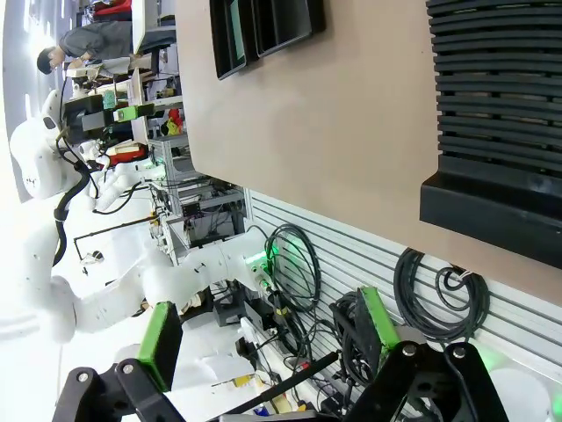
Can you tell how far the spot at column 450, row 249 is from the camera (cm)? Leave out the unit.
=> 26.6
depth from camera for the spot at column 257, row 365
Give it in cm. Leave out the unit.
=> 116.3
How far does the spot at column 199, row 83 lie from the point of view of this shot (cm)? Leave out the unit.
=> 76.1
What's the as-the-crow-flies distance from the spot at column 257, row 365 to the spot at column 352, row 57 (cm)? Leave out the unit.
=> 115.1
